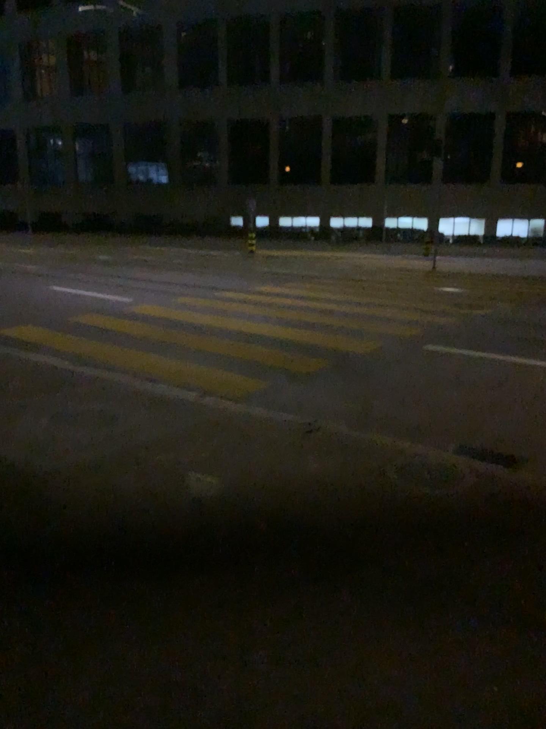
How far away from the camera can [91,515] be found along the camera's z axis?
3123 millimetres

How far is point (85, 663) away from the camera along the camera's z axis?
2064 millimetres

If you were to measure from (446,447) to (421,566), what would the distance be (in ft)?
5.12

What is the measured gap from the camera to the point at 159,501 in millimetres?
3283

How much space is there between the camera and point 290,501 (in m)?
3.29

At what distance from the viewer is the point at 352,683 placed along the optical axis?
198 cm

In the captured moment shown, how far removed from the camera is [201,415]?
4.66 metres

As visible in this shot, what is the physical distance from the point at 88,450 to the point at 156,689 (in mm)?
2255

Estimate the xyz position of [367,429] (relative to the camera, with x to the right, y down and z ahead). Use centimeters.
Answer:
(69, 53, 441)

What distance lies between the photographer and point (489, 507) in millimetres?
3170

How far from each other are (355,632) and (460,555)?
0.74 meters

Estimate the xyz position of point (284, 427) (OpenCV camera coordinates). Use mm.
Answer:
(91, 512, 4434)

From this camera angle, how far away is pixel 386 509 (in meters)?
3.16

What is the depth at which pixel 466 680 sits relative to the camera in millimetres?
1980

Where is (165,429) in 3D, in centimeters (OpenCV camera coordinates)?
(-76, 52, 437)
